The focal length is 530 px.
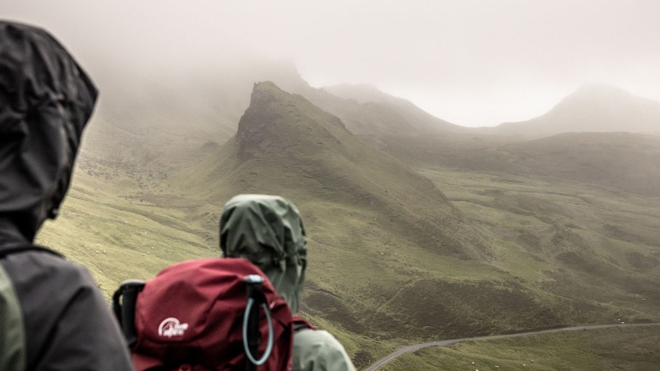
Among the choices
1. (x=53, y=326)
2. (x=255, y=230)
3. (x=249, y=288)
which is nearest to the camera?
(x=53, y=326)

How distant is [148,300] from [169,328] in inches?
14.2

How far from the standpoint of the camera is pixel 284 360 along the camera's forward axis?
4.52 meters

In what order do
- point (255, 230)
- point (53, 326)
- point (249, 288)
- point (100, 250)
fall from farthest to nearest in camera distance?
point (100, 250) > point (255, 230) > point (249, 288) > point (53, 326)

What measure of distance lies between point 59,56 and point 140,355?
2.63 metres

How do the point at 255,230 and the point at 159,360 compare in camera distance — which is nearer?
the point at 159,360

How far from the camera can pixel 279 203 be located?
237 inches

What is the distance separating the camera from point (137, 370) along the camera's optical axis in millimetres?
4407

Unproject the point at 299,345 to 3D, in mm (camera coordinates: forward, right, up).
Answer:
(4920, -280, -1480)

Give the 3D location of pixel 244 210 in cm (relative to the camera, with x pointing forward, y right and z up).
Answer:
(578, -94, -27)

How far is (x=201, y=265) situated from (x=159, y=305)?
46cm

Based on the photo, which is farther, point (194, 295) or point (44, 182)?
point (194, 295)

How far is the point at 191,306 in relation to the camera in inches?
169

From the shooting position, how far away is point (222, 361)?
4.28 m

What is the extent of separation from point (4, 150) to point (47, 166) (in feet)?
0.68

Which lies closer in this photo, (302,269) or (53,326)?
(53,326)

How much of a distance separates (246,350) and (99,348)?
1.83 meters

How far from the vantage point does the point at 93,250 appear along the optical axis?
70.7m

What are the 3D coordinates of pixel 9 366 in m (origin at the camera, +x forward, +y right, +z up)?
(2.27, -1.35, -0.76)

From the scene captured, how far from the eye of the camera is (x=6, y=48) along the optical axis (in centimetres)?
273

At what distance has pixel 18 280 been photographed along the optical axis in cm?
230

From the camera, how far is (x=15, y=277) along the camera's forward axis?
231 cm

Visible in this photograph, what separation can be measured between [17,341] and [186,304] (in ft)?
6.81
